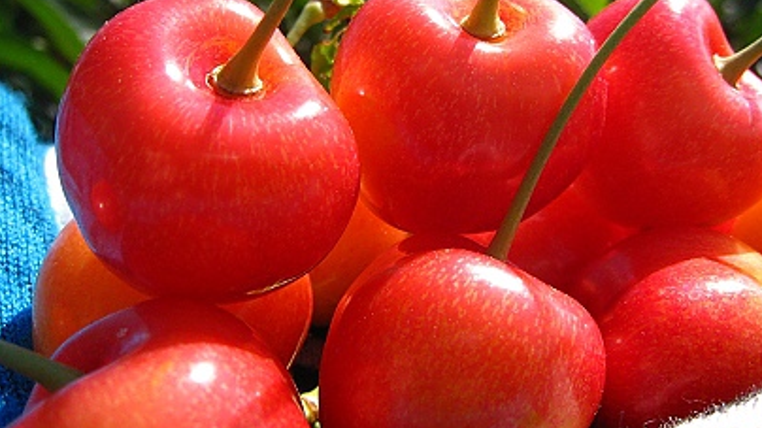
The width across the pink and yellow cherry seen at (200, 153) works out to 2.4 cm.
The cherry stem seen at (591, 74) and the pink and yellow cherry seen at (200, 153) are 3.3 cm apart.
